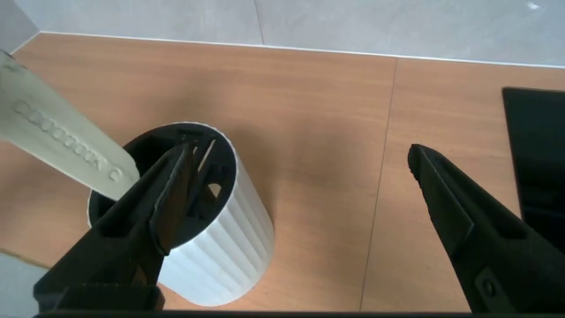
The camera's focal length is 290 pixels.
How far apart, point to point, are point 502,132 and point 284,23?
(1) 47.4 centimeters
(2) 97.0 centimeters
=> (1) 47.4 centimeters
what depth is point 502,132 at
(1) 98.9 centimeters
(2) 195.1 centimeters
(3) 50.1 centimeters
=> (3) 50.1 centimeters
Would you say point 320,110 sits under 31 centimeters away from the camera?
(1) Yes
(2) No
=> (2) No
